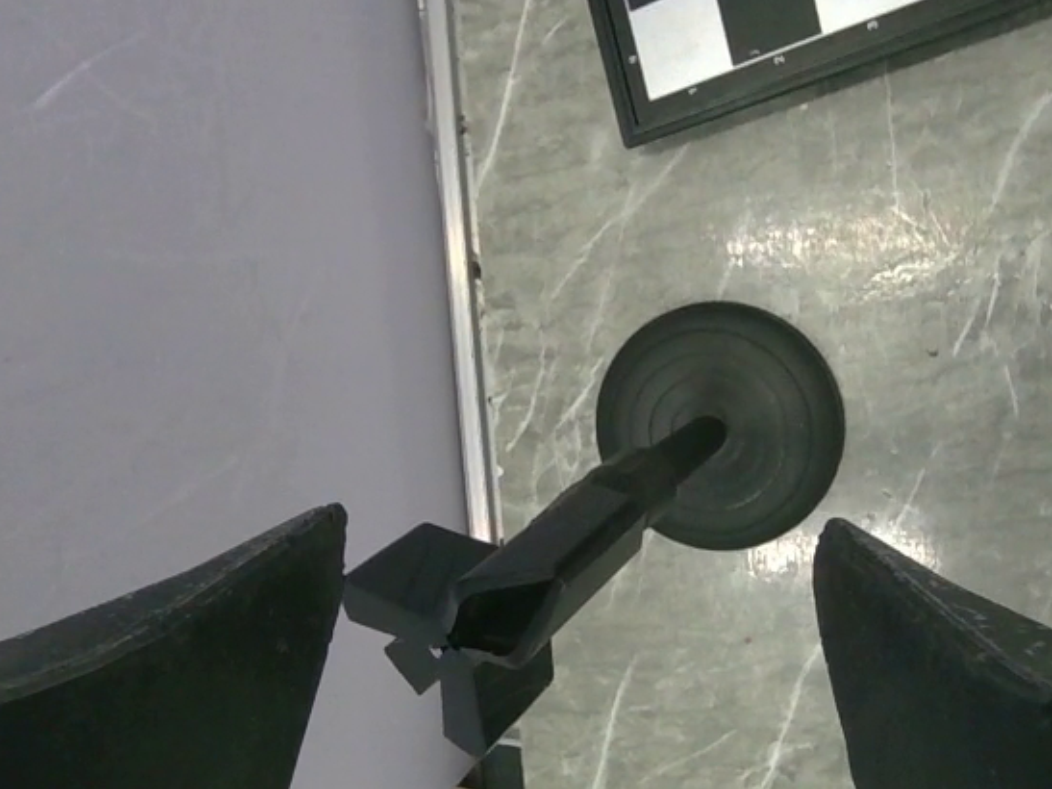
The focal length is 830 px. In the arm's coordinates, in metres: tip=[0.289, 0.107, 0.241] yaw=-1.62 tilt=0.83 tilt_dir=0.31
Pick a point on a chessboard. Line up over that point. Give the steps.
Chessboard: at (718, 33)
Spot straight below the gripper: (577, 529)
Error right in the image: about -0.028 m (measured in the arm's xy plane; from this camera angle, the point appears right of the landing spot)
Error up in the image: about 0.152 m
Image right, in the arm's axes = (cos(yaw), sin(yaw)) = (cos(-1.62), sin(-1.62)) = (-0.049, -0.999)
Image up, in the arm's axes = (-sin(yaw), cos(yaw)) = (0.999, -0.049)
Move = error right * image right + error up * image up = -0.028 * (-0.049, -0.999) + 0.152 * (0.999, -0.049) = (0.153, 0.021) m
Target = tip + move = (0.289, 0.107) + (0.153, 0.021) = (0.442, 0.128) m
Distance to move = sqrt(0.153^2 + 0.021^2) = 0.154 m
Lined up before moving (within 0.02 m)? 0.154 >= 0.02, so no
